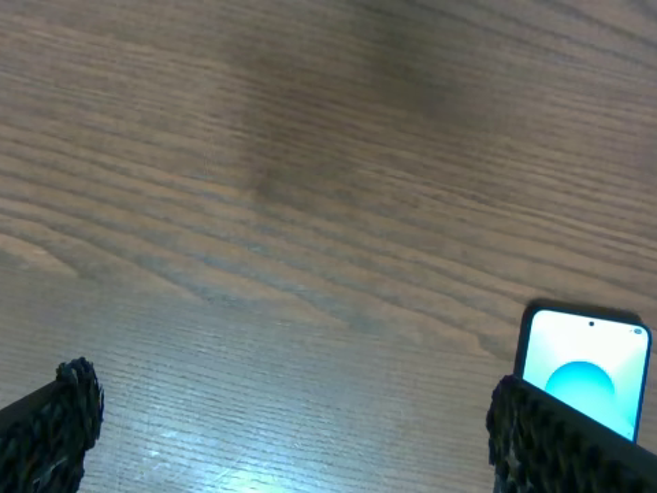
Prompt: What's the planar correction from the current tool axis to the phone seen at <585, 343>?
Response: 17.4 centimeters right; 9.5 centimeters down

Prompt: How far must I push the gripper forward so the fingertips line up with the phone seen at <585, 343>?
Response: 14.1 centimeters

